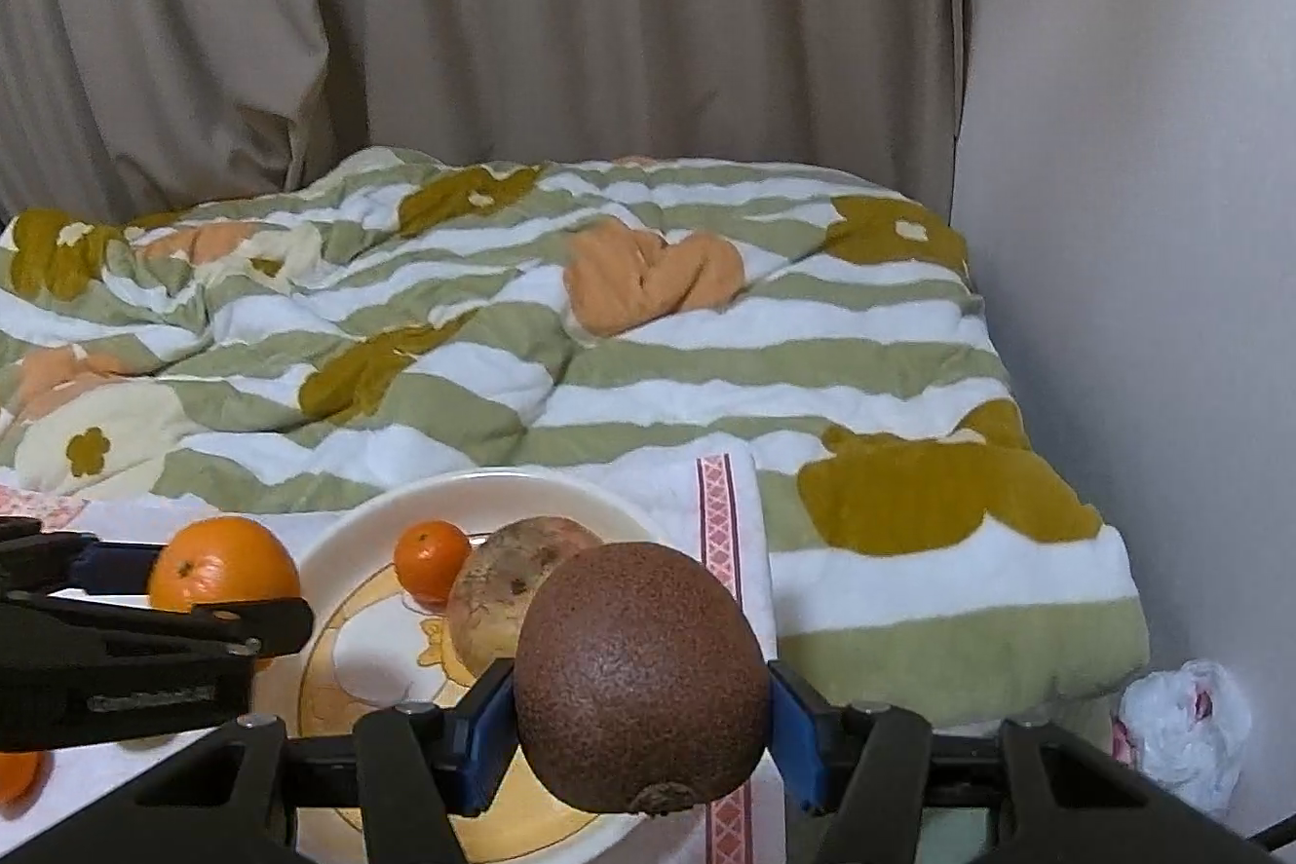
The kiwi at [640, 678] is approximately 0.045 m in width.
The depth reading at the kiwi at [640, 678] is 0.119 m.
